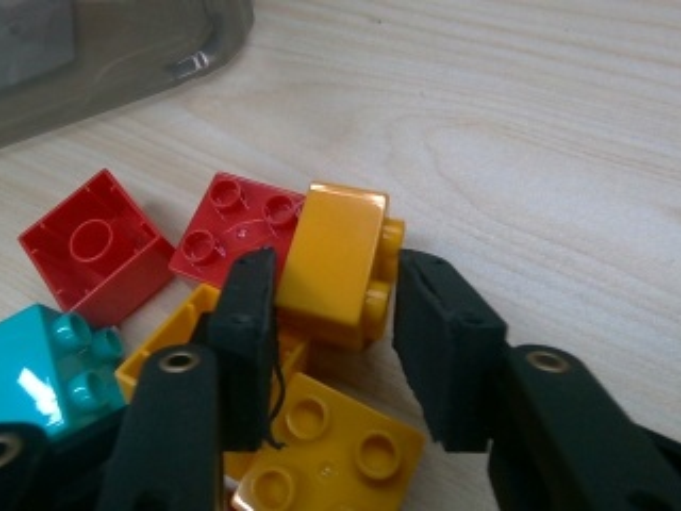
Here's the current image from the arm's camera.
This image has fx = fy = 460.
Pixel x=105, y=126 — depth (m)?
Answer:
0.164 meters
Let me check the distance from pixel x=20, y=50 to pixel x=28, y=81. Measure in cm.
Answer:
2.1 centimeters
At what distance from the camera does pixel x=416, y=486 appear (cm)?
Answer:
11.2 centimeters
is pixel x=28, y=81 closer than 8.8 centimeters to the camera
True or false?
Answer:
false
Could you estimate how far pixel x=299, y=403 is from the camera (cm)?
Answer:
10.0 centimeters
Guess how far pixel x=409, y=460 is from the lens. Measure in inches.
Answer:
3.8 inches
